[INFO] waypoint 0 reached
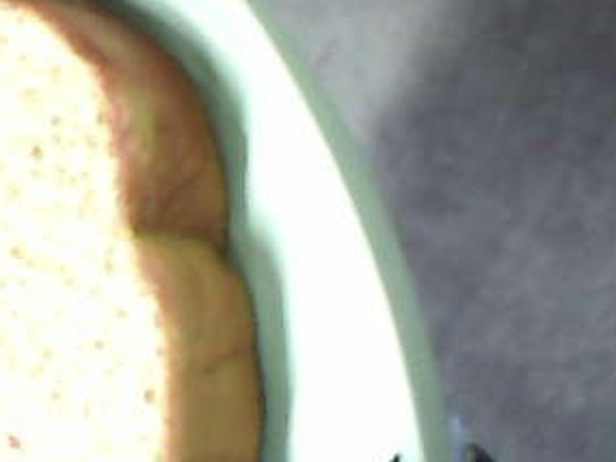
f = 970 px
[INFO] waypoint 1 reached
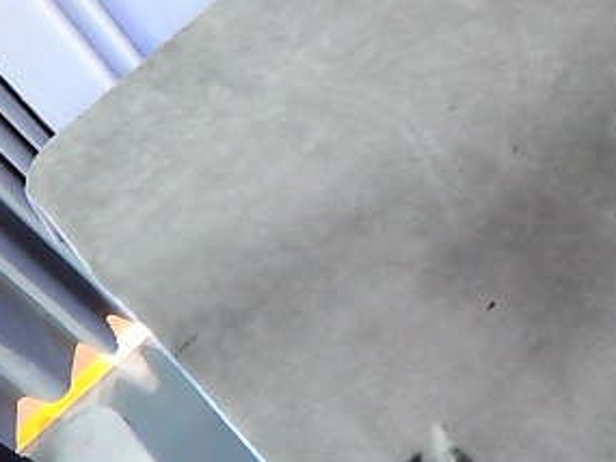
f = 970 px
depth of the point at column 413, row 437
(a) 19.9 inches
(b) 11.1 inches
a
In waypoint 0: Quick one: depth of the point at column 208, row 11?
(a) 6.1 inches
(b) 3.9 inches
a
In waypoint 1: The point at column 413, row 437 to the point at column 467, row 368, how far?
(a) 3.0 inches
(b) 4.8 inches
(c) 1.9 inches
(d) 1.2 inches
c
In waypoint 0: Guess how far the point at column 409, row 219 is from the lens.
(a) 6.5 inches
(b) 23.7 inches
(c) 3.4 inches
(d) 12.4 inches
d
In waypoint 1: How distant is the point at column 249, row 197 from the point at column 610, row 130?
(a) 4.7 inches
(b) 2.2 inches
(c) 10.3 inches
c
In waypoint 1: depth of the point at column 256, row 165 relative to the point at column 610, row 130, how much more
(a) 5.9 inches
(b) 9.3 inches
a
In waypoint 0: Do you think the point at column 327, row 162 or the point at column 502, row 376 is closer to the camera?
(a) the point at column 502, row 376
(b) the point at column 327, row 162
b
